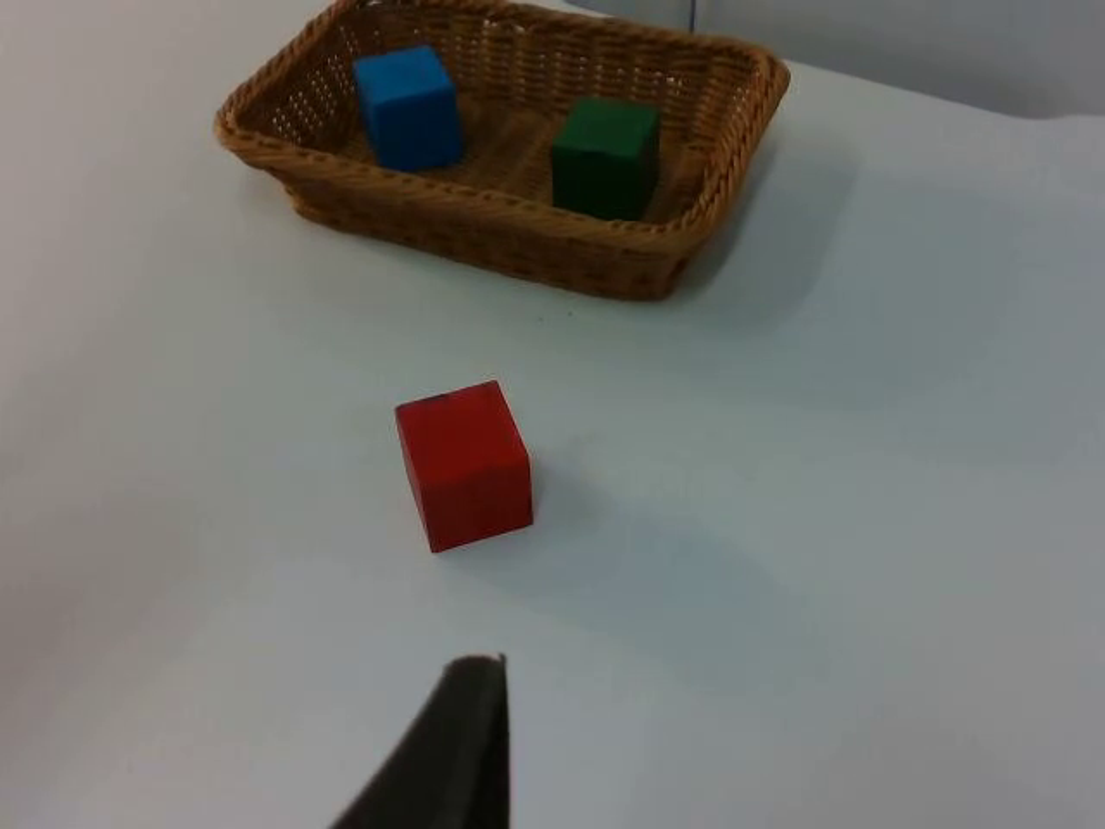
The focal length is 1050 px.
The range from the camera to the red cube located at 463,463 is 0.440 metres.
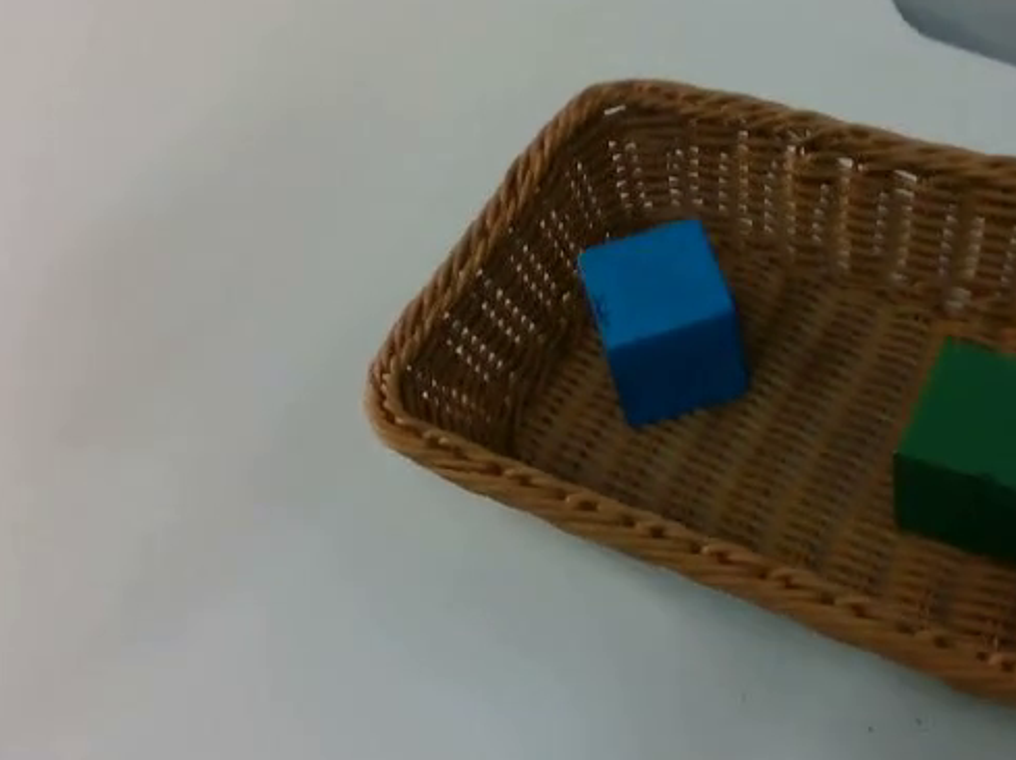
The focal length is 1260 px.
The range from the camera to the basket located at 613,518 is 0.414 metres.
